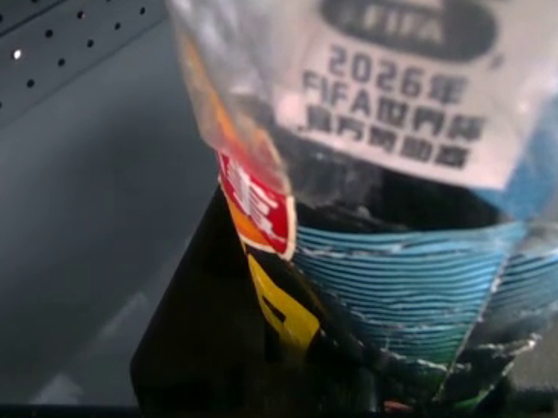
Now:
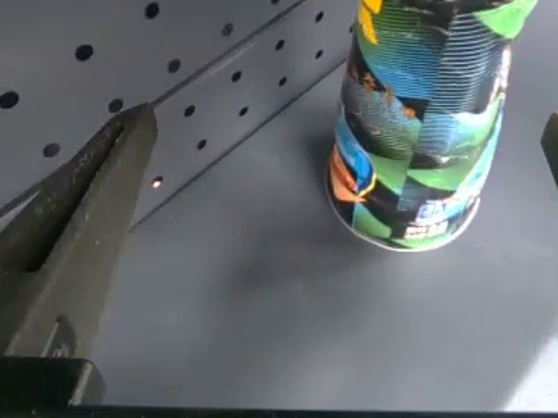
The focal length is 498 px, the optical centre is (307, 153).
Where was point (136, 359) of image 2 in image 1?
[19, 183]
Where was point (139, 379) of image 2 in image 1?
[21, 192]
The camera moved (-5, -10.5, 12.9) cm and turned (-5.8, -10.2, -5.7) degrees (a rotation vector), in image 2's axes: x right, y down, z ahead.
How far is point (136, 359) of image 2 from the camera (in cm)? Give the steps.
Match in image 1: (19, 183)
Lens distortion: small
With the camera's turn undone = (19, 183) rotated by (5.8, 10.2, 5.7) degrees = (128, 110)
Shift in y = 110 − 359 = -249 px
Pixels from centre = 110 − 153 = -43 px
Depth = (focal length × move down − pixels from centre × move ahead) / shift = (498 × (-10.5) − (-43) × 12.9) / (-249) = (-5229 − (-554.7)) / (-249) = -4674.3 / (-249) = 18.8 cm
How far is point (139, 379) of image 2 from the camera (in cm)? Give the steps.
Match in image 1: (21, 192)
Lens distortion: small
With the camera's turn undone = (21, 192) rotated by (5.8, 10.2, 5.7) degrees = (129, 118)
Shift in y = 118 − 379 = -261 px
Pixels from centre = 118 − 153 = -35 px
Depth = (focal length × move down − pixels from centre × move ahead) / shift = (498 × (-10.5) − (-35) × 12.9) / (-261) = (-5229 − (-451.5)) / (-261) = -4777.5 / (-261) = 18.3 cm
